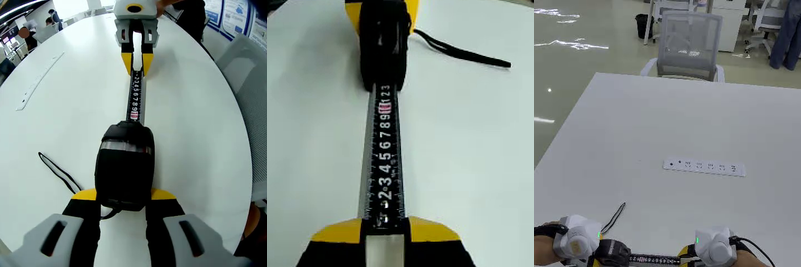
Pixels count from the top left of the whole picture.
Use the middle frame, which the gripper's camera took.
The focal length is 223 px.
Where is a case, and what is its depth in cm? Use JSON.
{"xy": [384, 42], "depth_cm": 19.6}
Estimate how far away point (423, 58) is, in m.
0.267
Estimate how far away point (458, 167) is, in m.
0.164
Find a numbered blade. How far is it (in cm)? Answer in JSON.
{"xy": [384, 154], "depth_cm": 15.5}
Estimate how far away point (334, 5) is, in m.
0.413
